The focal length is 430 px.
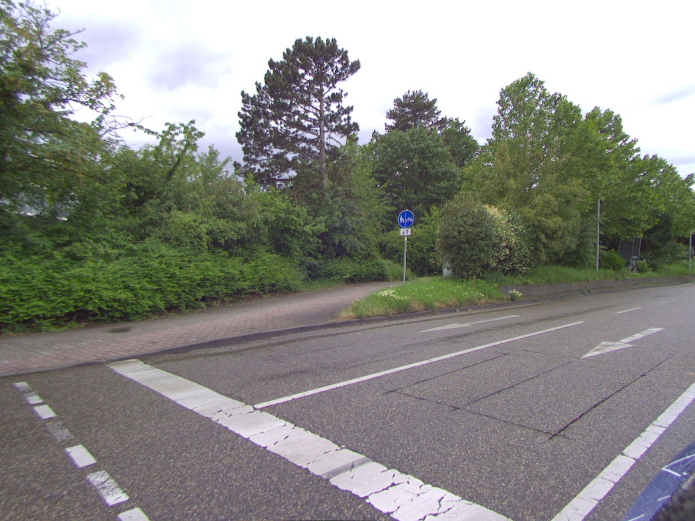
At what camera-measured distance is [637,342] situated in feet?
26.5

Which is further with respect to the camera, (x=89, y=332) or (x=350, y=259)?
(x=350, y=259)

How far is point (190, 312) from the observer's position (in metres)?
11.6

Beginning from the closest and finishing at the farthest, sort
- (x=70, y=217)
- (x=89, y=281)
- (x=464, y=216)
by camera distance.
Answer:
(x=89, y=281) → (x=70, y=217) → (x=464, y=216)

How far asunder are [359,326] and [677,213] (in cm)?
4492

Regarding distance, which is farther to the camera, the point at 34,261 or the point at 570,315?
the point at 570,315

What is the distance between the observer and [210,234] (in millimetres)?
13022

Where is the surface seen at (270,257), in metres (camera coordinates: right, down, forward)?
(-2.87, -0.10, 15.99)

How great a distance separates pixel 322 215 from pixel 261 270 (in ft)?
27.9

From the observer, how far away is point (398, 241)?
3286 centimetres

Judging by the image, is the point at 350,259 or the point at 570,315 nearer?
the point at 570,315

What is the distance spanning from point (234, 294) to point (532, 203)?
1422 cm

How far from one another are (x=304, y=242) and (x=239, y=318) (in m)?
8.77

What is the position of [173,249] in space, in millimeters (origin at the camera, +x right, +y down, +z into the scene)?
(-4711, -272, 11470)

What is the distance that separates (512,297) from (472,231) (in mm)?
2838

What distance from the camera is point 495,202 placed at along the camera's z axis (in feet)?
70.3

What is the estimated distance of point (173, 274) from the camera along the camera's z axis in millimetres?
11351

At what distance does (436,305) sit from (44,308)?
9.84 m

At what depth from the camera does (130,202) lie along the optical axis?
16.4m

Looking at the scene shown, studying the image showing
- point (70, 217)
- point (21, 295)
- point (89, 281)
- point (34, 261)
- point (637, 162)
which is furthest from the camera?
point (637, 162)

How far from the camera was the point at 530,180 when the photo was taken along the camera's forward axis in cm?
2419

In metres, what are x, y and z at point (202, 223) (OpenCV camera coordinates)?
(-4.41, -1.09, 12.92)

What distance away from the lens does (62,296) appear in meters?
8.68
